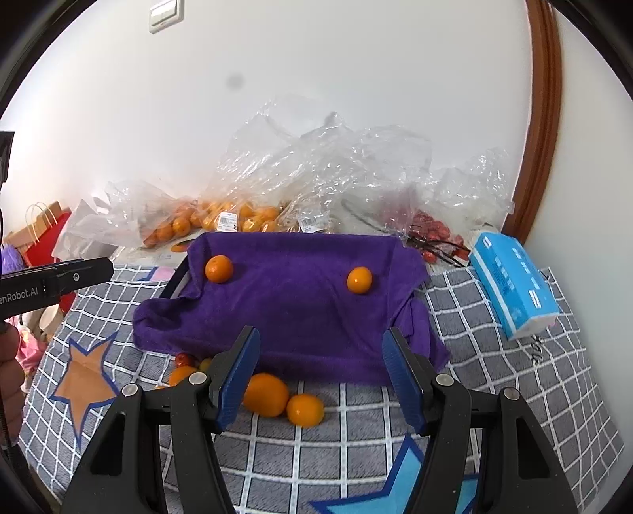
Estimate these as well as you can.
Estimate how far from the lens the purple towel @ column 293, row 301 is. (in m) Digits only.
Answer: 0.308
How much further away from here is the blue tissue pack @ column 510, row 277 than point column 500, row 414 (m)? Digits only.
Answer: 0.190
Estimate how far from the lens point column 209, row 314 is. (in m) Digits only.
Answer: 0.290
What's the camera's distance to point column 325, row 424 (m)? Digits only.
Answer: 0.196
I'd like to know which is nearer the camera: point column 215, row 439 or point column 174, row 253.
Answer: point column 215, row 439
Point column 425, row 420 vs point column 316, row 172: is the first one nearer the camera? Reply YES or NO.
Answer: YES
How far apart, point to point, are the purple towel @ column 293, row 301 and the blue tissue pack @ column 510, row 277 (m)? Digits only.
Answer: 0.287
